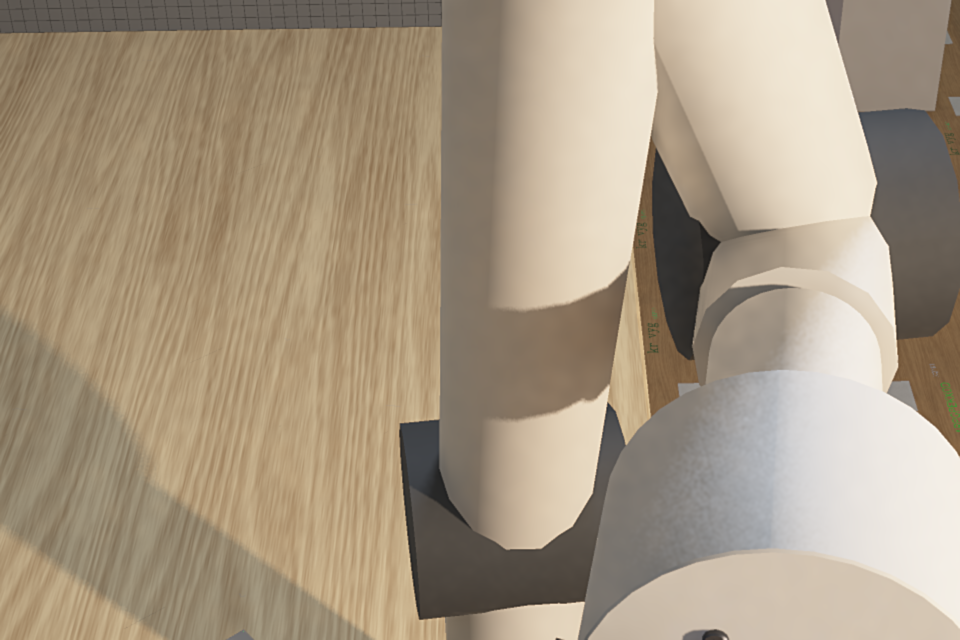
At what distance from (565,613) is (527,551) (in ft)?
0.145

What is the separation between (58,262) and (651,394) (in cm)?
112.5

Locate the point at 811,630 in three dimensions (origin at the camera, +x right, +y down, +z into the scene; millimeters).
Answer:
(59, 55, 304)

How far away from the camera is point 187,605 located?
2.522ft

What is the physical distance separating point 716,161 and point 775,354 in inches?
2.01

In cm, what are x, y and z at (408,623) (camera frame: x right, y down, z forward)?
(-3.1, 13.4, 75.7)

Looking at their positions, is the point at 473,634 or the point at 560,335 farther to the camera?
the point at 473,634

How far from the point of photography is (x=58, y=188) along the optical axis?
1.061 metres

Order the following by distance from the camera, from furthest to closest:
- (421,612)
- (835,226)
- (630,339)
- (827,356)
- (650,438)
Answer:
(630,339)
(421,612)
(835,226)
(827,356)
(650,438)

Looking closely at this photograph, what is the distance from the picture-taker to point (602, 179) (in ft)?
1.302

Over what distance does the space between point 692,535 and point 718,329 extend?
12.4 cm

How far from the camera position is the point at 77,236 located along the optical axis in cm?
101.7

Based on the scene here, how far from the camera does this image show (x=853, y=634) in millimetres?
302

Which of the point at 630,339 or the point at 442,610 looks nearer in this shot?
the point at 442,610

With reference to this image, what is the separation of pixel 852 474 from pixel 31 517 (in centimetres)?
57.9

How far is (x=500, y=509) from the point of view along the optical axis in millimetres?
528

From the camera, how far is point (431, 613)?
1.841ft

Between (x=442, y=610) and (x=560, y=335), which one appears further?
(x=442, y=610)

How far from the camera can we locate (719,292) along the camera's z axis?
428 millimetres

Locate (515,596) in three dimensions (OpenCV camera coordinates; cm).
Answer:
(1.2, 9.0, 56.0)

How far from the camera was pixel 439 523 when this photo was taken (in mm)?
546

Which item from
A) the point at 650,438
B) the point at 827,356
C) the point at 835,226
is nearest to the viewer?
the point at 650,438

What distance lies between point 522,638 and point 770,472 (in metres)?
0.278
